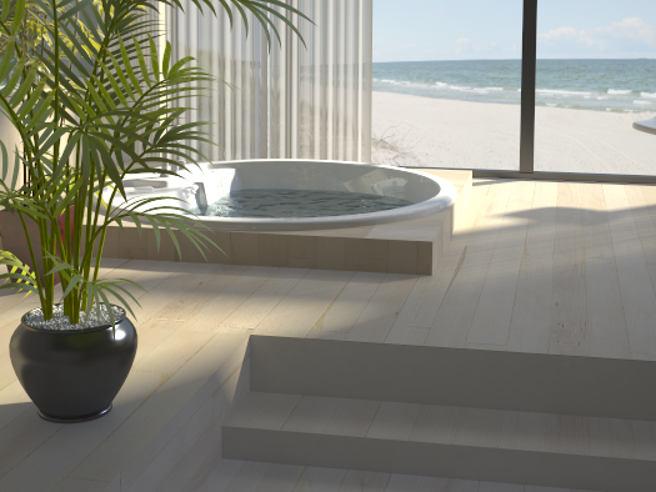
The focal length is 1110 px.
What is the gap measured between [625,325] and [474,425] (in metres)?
0.65

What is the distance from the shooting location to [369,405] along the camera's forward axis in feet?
10.8

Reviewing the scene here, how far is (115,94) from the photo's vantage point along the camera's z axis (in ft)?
8.86

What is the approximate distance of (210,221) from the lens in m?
4.22

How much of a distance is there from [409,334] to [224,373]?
585mm

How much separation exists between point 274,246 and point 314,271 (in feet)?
0.60

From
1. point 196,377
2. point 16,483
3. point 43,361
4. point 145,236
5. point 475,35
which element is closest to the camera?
point 16,483

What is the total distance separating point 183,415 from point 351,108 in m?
3.52

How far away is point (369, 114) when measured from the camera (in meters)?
6.07

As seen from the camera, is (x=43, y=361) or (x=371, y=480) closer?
(x=43, y=361)

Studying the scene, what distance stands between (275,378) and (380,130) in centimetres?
1304

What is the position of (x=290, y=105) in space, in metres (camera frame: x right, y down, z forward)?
(-0.21, -0.78, 6.14)

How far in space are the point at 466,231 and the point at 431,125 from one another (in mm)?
11631

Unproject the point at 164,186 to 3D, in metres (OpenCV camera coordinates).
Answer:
(-0.74, -0.27, 5.08)

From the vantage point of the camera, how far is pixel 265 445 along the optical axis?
314 centimetres

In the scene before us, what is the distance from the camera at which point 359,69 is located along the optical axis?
6.01 metres

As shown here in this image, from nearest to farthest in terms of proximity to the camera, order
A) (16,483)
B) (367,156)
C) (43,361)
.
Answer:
1. (16,483)
2. (43,361)
3. (367,156)

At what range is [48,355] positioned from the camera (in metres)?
2.62

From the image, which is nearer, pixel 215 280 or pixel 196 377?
pixel 196 377

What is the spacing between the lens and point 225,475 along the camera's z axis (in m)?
3.07

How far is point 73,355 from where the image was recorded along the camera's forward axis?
262 cm

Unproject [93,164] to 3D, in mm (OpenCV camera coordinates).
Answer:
(-566, -199, 2690)

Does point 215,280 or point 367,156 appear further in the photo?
point 367,156
